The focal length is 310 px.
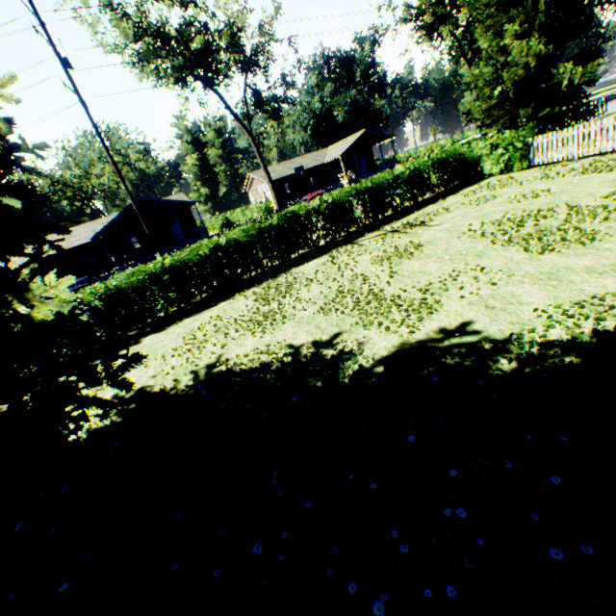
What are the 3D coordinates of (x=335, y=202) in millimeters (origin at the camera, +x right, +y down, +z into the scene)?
(1235, -4745, 13867)

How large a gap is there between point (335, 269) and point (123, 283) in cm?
738

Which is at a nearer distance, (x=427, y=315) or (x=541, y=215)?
(x=427, y=315)

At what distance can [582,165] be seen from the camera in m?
12.4

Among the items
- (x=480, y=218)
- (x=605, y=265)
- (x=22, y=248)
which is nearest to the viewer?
(x=22, y=248)

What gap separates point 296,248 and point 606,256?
10.0m

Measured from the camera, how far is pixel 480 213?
35.7ft

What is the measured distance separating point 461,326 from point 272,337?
3.94m

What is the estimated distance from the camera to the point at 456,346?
15.5 feet

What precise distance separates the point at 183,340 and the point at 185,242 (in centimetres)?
3138

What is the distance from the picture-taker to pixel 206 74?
2431cm

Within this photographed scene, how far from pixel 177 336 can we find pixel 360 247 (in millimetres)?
7254

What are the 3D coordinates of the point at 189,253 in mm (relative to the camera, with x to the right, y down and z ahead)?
(-4553, -2083, 11797)

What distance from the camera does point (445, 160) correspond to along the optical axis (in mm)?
16281

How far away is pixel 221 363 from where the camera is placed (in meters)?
6.77

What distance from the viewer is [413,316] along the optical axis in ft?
19.5

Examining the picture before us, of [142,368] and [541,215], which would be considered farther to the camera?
[541,215]

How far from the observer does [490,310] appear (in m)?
5.29

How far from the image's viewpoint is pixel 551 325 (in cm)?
438

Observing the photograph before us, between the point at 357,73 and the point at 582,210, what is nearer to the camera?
the point at 582,210

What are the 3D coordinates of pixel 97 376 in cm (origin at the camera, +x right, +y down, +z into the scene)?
(-259, 85, 379)

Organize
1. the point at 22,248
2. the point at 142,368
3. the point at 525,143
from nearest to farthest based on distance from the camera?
the point at 22,248, the point at 142,368, the point at 525,143

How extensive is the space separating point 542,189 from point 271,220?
10126 mm
